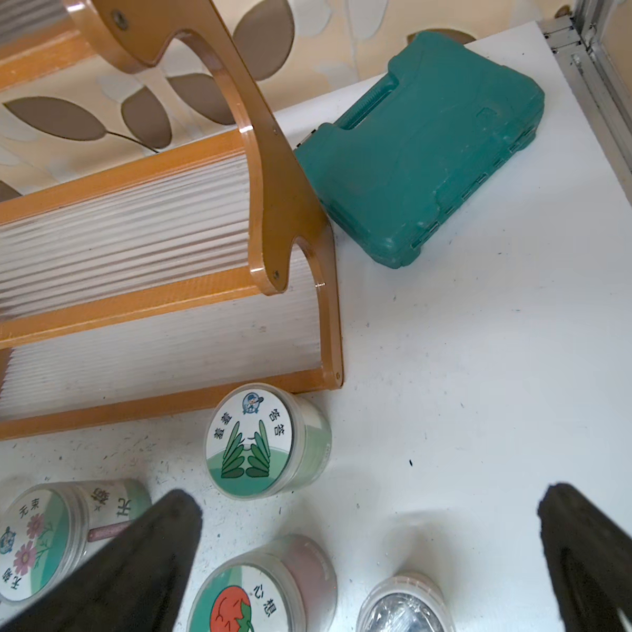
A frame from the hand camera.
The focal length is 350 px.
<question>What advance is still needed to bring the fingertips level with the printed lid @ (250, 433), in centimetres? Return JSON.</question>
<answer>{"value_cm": 15.1}</answer>
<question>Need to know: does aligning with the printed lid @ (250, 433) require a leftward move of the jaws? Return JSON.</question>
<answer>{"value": true}</answer>
